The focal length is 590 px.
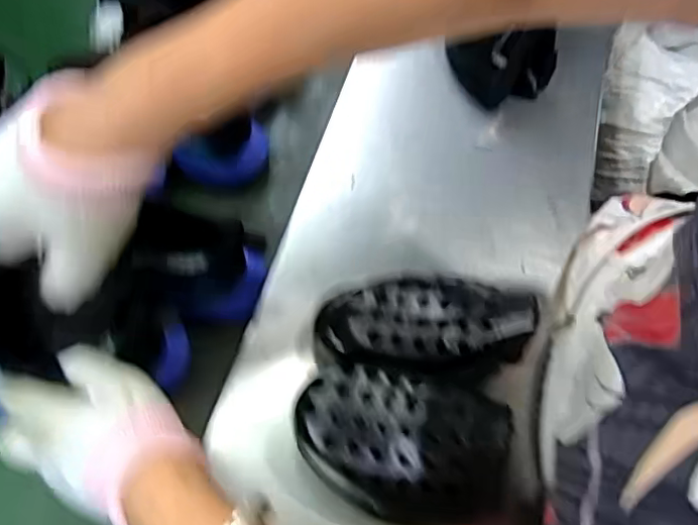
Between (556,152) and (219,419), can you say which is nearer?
(219,419)

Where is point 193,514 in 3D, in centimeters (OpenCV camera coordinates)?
(-7.3, 11.8, 27.5)

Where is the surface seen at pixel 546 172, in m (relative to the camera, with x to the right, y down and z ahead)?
(0.174, -0.080, 0.519)

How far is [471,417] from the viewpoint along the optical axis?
321 mm

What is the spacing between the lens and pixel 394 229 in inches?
18.76

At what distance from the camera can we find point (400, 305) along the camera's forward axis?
14.75 inches

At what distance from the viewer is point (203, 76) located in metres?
0.262

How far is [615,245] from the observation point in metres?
0.427

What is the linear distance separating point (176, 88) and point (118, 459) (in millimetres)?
180

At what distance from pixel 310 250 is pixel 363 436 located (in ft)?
0.544

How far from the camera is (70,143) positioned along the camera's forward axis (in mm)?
259

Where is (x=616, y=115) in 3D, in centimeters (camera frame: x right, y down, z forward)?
(32.7, -17.9, 71.6)

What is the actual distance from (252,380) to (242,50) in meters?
0.238

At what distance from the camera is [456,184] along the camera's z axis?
509 millimetres

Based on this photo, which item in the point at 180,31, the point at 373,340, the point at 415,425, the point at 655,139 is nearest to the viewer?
the point at 180,31

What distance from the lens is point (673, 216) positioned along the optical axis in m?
0.433

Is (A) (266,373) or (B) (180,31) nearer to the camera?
(B) (180,31)

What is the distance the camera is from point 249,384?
0.417 metres

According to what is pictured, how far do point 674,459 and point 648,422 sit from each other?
25 millimetres

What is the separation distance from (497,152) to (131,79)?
1.164ft

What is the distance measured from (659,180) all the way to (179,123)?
2.047ft

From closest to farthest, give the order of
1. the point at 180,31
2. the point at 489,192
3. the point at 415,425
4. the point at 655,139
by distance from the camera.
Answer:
the point at 180,31
the point at 415,425
the point at 489,192
the point at 655,139

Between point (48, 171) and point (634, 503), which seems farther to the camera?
point (48, 171)
